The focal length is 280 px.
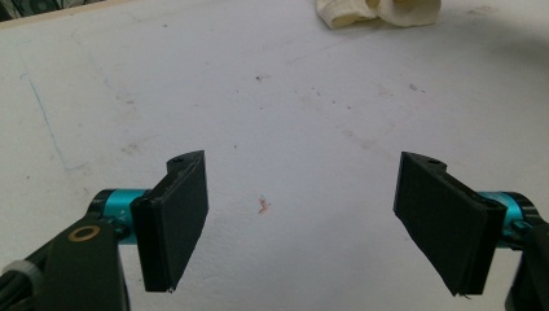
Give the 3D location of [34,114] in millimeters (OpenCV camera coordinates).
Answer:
(-195, -33, 226)

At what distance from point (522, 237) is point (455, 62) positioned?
0.952ft

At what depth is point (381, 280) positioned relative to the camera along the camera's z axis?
0.150 meters

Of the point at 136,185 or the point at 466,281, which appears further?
the point at 136,185

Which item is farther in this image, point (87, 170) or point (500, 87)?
point (500, 87)

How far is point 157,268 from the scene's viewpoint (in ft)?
0.233

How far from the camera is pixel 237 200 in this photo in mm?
179

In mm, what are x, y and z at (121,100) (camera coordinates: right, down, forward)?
(-132, -47, 241)

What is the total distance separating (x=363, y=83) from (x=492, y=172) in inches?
5.01

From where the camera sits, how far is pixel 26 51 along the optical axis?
0.945ft

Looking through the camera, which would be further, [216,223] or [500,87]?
[500,87]

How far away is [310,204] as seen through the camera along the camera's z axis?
7.04 inches

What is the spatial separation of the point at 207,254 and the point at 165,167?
0.072m

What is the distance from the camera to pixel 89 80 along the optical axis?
25.8cm

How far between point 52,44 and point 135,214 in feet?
1.098

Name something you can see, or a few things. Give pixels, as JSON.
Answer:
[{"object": "cloth", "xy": [378, 12]}]

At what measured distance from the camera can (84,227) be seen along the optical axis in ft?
0.215

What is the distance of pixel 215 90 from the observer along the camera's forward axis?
0.253 metres
